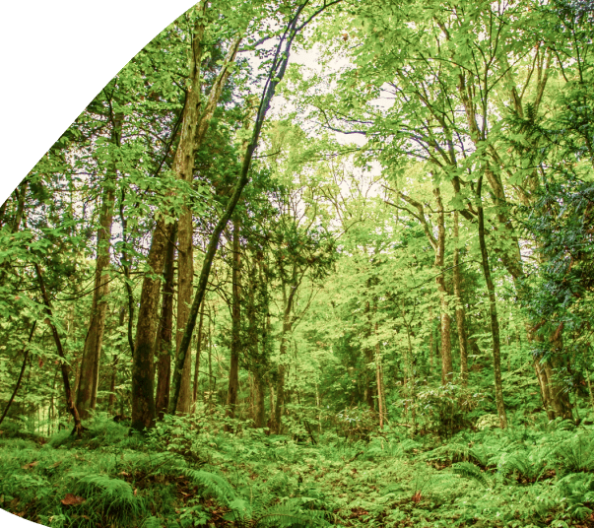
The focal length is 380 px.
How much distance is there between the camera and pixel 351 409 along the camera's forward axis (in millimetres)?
2796

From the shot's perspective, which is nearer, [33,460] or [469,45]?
[33,460]

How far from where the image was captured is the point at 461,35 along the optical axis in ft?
9.87

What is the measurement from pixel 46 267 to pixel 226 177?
3.89 feet

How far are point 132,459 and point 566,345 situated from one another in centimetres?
263

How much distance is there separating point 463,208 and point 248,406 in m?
2.74

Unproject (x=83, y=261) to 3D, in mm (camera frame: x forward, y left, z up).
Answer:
(2380, 1261, 5)

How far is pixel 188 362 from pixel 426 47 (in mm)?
2940

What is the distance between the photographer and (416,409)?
2.96 meters

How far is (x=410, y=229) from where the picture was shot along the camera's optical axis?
3.53 meters

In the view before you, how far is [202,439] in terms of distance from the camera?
250cm

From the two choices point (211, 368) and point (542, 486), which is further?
point (211, 368)

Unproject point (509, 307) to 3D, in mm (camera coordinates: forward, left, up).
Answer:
(3035, -1793, -368)

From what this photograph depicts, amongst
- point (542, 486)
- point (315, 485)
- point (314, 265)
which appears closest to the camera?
point (542, 486)

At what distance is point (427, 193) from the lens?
4.00 meters

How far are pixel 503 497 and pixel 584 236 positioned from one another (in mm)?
1621

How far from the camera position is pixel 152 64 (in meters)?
2.61

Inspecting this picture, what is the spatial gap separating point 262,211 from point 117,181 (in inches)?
37.4

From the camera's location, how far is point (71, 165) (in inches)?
96.4

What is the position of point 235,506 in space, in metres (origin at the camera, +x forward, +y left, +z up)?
(2.20, 0.37, -1.46)

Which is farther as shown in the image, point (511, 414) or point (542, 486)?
point (511, 414)

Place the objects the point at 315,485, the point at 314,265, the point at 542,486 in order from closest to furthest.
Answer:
the point at 542,486, the point at 315,485, the point at 314,265

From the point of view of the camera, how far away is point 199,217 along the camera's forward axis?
2.67 metres
